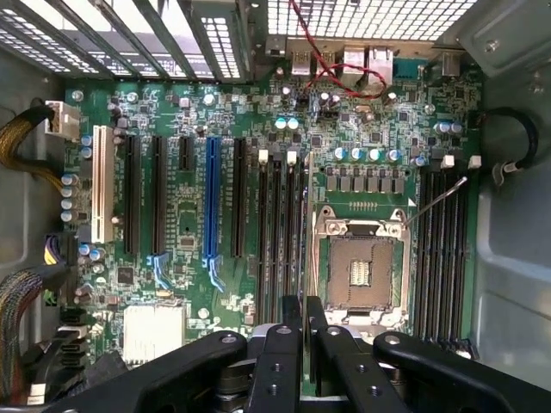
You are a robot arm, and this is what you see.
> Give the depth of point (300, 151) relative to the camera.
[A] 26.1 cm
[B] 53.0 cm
[A] 26.1 cm
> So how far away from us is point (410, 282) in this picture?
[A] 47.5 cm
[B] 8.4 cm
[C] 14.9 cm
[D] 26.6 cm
[D] 26.6 cm
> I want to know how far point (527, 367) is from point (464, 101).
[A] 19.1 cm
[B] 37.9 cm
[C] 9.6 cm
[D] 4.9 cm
[A] 19.1 cm
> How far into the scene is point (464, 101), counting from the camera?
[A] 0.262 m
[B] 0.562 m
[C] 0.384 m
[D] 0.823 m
[A] 0.262 m
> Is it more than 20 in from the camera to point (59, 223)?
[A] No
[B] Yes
[A] No
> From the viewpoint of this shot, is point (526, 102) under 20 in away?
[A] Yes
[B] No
[A] Yes
